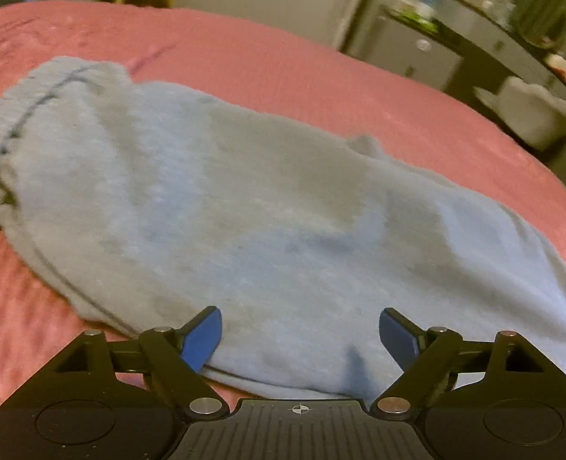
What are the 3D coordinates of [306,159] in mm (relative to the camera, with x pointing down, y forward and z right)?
(-55, 244, 18)

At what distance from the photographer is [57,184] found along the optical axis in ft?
0.558

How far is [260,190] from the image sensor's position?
0.740 feet

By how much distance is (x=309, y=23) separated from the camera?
1.530 m

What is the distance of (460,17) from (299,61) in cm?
120.2

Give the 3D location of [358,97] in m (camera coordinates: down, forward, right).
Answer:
(-0.205, 0.452, 0.114)

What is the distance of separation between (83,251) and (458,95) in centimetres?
165.9

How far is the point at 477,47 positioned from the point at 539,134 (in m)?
0.498

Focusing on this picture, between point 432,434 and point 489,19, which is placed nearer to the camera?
point 432,434

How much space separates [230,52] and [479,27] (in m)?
1.295

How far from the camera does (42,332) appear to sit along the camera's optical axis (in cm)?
14.6

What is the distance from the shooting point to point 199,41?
43.0 cm

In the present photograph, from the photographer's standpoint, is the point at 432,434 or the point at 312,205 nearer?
the point at 432,434

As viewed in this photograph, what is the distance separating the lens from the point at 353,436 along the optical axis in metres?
0.052

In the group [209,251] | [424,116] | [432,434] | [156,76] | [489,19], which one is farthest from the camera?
[489,19]

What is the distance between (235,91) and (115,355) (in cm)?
35.8

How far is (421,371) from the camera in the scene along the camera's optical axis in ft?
0.236

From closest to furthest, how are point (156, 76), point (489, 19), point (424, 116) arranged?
point (156, 76), point (424, 116), point (489, 19)

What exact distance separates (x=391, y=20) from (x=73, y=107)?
1.371 m

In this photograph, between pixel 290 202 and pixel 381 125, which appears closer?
pixel 290 202

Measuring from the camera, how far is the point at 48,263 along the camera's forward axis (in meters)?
0.148

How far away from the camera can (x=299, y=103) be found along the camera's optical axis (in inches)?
15.50

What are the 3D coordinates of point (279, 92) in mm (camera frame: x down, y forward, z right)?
(-183, 397, -6)
